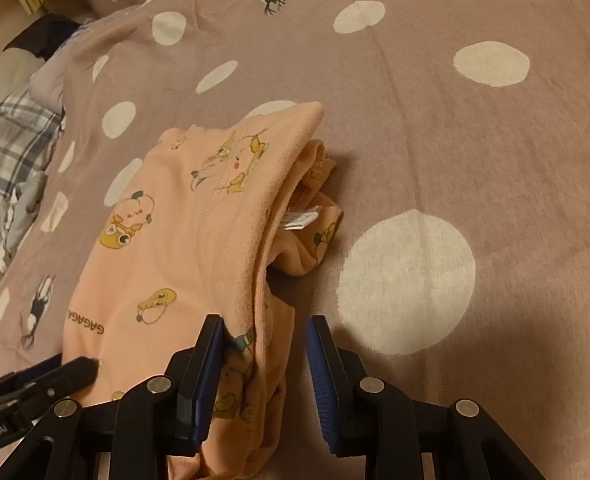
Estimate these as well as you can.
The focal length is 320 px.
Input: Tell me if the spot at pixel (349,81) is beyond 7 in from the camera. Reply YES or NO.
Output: YES.
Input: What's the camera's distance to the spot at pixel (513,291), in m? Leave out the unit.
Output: 0.114
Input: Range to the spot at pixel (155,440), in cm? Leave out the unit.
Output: 5.5
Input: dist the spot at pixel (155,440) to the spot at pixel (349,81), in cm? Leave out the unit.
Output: 28.1
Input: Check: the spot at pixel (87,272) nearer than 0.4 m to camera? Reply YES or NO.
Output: YES.
